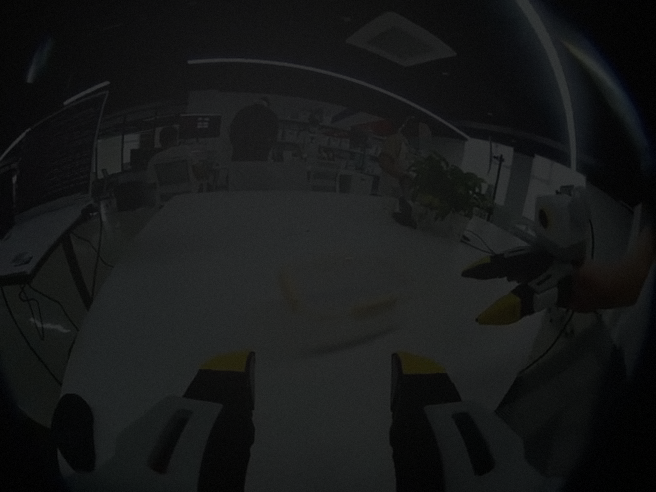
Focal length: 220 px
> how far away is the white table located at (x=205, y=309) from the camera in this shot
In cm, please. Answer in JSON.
{"estimate_cm": 27.8}
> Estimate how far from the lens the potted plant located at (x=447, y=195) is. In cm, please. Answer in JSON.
{"estimate_cm": 71.3}
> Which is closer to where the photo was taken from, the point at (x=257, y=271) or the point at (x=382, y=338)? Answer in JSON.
{"estimate": "point at (x=382, y=338)"}
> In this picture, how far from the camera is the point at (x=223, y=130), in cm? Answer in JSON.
{"estimate_cm": 452.5}
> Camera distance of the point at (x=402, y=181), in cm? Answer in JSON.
{"estimate_cm": 152.9}
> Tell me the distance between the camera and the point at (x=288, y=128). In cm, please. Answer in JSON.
{"estimate_cm": 508.3}
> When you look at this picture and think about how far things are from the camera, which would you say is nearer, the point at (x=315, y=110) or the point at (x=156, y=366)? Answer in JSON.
{"estimate": "point at (x=156, y=366)"}
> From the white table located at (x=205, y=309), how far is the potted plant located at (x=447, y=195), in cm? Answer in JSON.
{"estimate_cm": 84.1}
